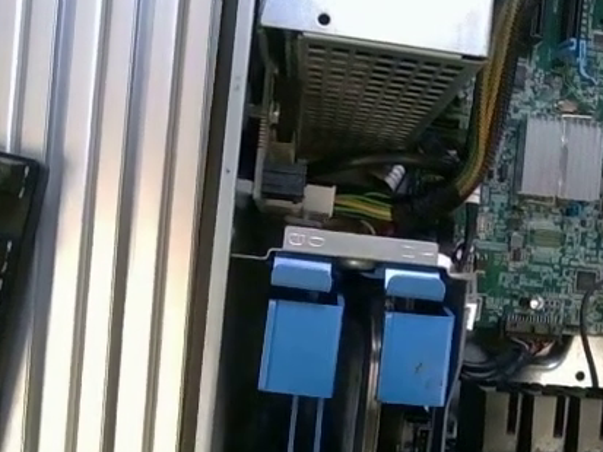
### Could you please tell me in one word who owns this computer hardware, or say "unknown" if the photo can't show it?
Unknown

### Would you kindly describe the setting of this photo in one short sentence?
It is a close view into the open interior of a piece of computer hardware, beside a ridged, light-coloured surface.

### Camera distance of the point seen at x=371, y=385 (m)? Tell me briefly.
0.168 meters.

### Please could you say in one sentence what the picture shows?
The picture shows the inside of an opened computer, with two blue plastic parts below a metal bracket, a perforated metal box, bundled cables and a green circuit board.

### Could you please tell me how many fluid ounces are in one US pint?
16 fluid ounces

